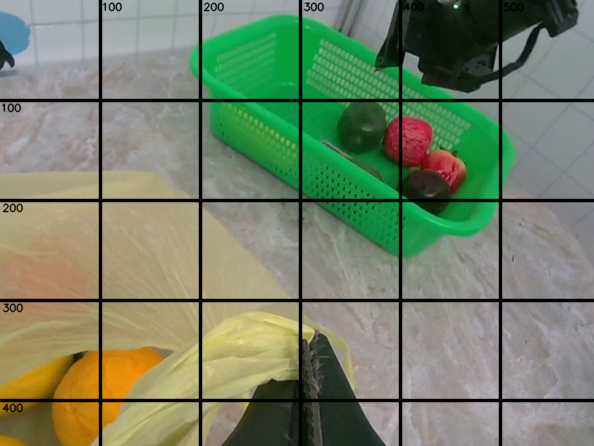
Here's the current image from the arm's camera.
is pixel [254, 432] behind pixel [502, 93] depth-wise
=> no
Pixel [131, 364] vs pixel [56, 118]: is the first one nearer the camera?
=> yes
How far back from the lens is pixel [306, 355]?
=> 81 millimetres
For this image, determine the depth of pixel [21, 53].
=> 542 millimetres
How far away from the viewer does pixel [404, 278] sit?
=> 476 millimetres
